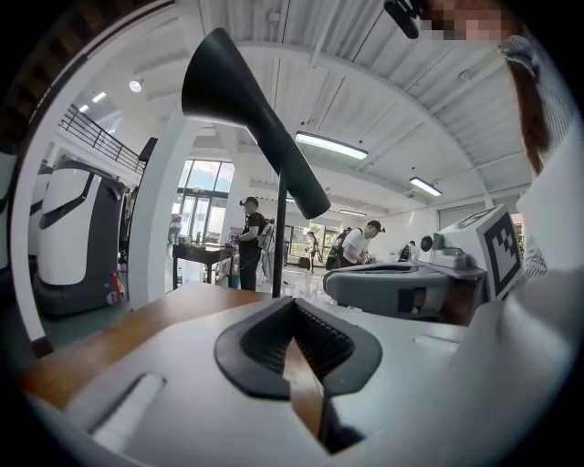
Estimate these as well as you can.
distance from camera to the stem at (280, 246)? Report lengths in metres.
0.177 m
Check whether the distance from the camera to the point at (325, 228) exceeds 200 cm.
Yep
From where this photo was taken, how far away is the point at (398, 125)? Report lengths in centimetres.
142.0 cm
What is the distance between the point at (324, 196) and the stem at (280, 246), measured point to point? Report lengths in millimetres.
97 mm
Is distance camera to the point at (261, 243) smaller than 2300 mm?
Yep
